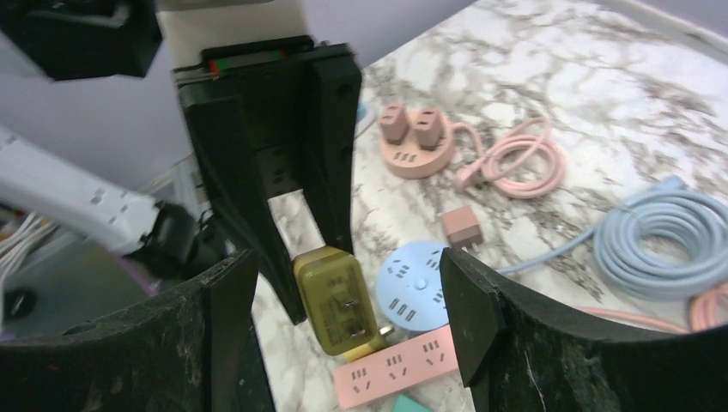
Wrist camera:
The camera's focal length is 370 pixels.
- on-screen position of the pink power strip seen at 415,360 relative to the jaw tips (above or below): below
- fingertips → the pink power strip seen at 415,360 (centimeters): 28.4
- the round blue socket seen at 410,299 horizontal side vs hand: right
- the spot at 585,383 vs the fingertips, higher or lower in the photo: lower
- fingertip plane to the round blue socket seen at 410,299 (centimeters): 10.8
